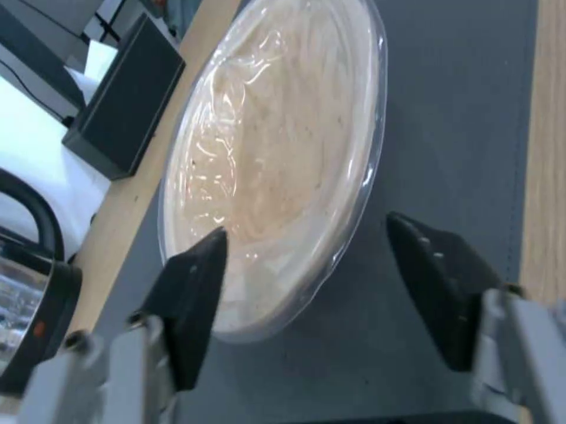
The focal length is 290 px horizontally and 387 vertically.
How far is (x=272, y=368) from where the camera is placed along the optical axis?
175 millimetres

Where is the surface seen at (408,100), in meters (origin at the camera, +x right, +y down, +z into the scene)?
(0.082, -0.058, 0.186)

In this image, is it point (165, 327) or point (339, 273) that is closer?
point (165, 327)

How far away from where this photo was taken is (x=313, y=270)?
0.119 meters

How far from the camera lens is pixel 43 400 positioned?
0.068 metres

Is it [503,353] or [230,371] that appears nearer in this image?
[503,353]

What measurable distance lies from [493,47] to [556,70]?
0.108 ft

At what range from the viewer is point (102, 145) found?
463 millimetres

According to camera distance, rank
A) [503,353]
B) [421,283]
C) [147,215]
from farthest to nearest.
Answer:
[147,215]
[421,283]
[503,353]

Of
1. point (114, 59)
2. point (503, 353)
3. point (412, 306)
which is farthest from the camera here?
point (114, 59)

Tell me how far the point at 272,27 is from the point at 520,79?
0.159 meters

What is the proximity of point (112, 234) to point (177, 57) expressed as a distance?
0.915ft

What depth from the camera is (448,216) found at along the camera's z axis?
14.4cm

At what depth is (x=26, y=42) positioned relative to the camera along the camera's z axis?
1.838 feet

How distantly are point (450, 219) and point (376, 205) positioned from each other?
4.1 cm

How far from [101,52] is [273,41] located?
0.450m

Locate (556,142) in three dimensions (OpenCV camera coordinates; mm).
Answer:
(126, -27, 131)

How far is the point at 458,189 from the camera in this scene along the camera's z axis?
14.6cm

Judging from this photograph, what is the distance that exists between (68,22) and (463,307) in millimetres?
1814

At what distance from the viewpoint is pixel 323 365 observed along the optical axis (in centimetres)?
15.6

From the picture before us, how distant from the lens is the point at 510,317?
0.077 metres

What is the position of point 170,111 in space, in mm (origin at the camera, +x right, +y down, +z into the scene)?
(-206, -146, 511)

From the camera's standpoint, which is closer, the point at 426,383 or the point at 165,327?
the point at 165,327
